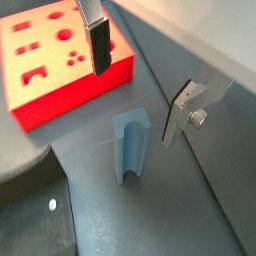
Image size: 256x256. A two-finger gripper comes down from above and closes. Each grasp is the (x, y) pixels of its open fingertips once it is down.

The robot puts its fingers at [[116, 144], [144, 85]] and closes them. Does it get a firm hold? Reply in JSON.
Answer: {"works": false, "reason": "finger_hits_object"}

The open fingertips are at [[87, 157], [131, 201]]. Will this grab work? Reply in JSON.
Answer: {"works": false, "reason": "misses"}

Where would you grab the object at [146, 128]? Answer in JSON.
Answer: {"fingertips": [[111, 123], [153, 156]]}

